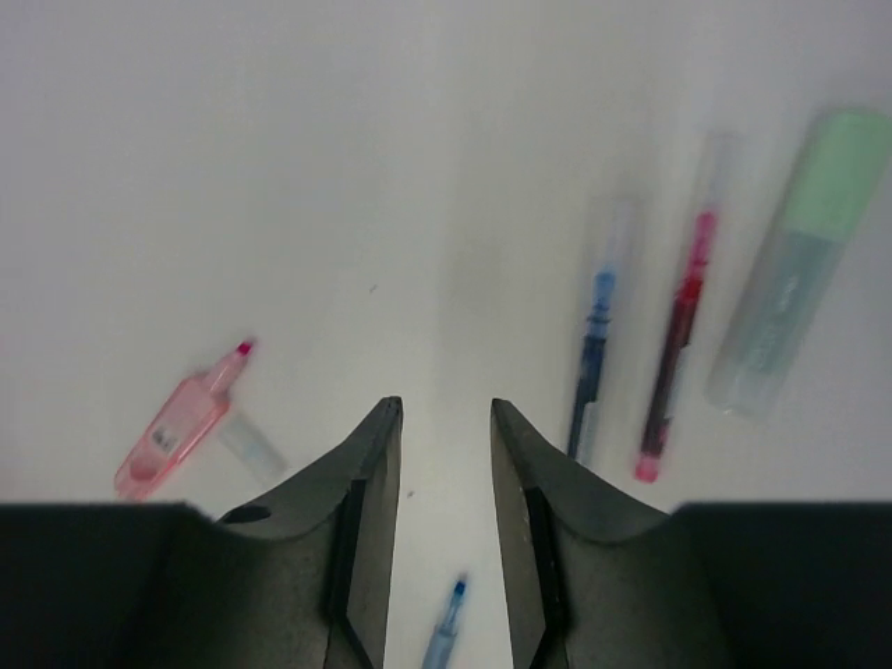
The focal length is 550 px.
| the pink highlighter seen at (197,404) separation from fingertips | 178 mm |
| the pink cap seen at (648,466) depth along approach from the fingertips | 24 mm |
| distance camera to the light blue pen seen at (443,637) | 253 mm |
| left or right from the fingertips to the pink cap seen at (648,466) | right |
| the light blue pen seen at (443,637) left-right offset relative to the gripper | left: 2 mm |
